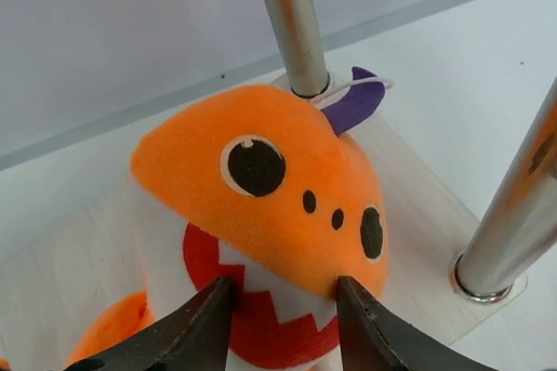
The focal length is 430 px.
The straight-line distance between the gripper tips and the shelf shark at x=273, y=202 is 3.1 centimeters.
